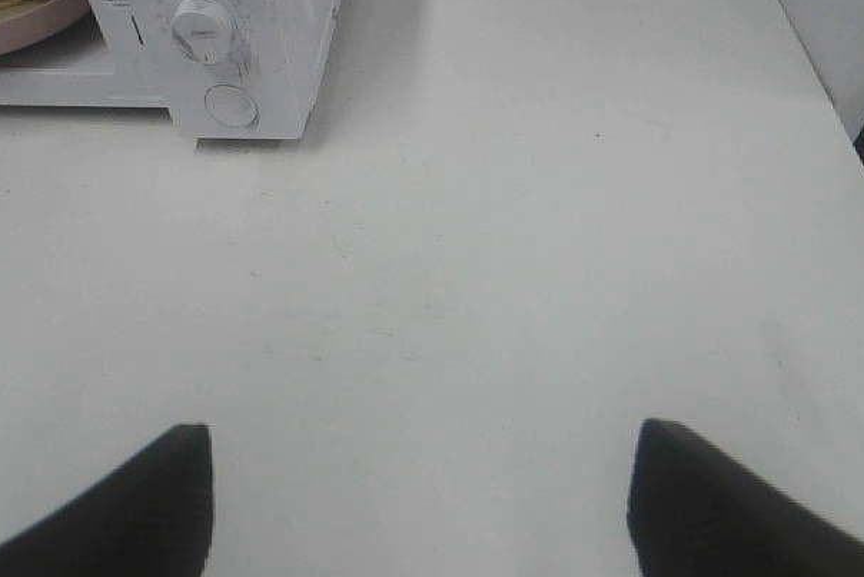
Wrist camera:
Which way should the end effector shift to line up with the white microwave at pixel (223,49), left or right? Use a full sentence.
Measured against the claw, the white microwave at pixel (223,49) lies left.
What forward advance puts the fingertips level with the white microwave at pixel (223,49)? Use a full sentence.
For the fingertips to be even with the white microwave at pixel (223,49), the arm must advance 375 millimetres.
quick one: wrist camera frame, up or down for the fingers to point at the white microwave at pixel (223,49)
Use a full sentence.
Going by the hand-eye camera, the hand must shift toward the white microwave at pixel (223,49) up.
